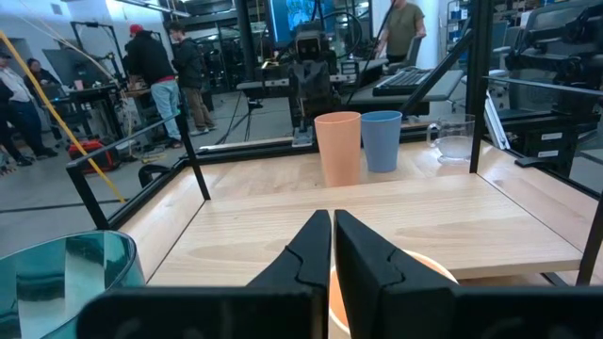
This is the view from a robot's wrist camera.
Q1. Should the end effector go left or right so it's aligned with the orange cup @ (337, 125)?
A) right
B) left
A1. A

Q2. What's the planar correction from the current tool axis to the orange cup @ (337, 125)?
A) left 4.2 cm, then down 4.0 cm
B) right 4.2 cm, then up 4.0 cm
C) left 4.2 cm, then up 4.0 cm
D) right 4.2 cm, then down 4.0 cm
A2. D

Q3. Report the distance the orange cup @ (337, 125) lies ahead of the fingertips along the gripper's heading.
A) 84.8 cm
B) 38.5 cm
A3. B

